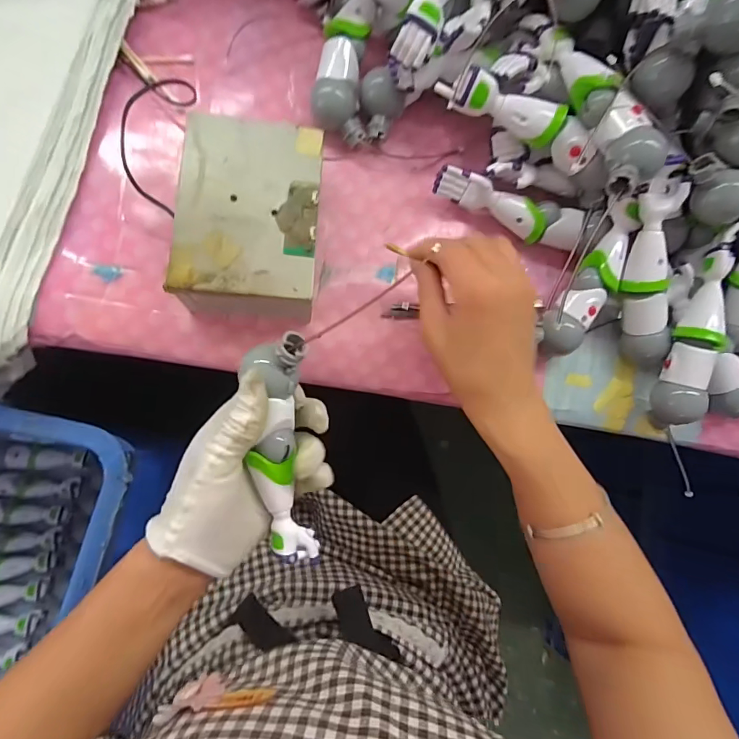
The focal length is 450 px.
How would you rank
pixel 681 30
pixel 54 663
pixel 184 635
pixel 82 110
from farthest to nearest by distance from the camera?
pixel 184 635 → pixel 82 110 → pixel 681 30 → pixel 54 663

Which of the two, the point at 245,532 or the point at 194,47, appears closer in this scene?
the point at 245,532

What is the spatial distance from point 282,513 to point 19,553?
573 millimetres

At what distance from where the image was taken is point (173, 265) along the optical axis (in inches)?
11.16

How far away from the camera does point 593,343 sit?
14.73 inches

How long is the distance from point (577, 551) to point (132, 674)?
0.948ft

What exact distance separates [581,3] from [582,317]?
0.702 feet

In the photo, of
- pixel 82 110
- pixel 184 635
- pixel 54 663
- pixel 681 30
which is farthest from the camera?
pixel 184 635

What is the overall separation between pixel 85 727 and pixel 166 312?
0.26 metres

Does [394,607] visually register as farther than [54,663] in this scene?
Yes

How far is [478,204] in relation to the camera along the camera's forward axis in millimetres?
361

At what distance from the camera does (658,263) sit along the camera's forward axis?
1.081 ft

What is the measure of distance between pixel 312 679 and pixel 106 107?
419 millimetres

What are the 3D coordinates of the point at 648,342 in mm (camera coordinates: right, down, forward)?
(223, -22, 357)

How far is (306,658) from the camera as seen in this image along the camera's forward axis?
26.8 centimetres

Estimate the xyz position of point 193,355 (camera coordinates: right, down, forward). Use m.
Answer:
(-0.131, -0.011, 0.333)

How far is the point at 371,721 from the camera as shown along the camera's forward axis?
0.22 m

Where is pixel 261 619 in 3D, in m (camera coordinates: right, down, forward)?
(-0.091, 0.210, 0.376)

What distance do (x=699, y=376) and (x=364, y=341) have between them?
0.825 feet

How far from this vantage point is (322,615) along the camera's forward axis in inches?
14.97

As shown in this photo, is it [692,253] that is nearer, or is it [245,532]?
[245,532]

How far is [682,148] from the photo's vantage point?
33.4cm

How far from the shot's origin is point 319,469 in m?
0.28
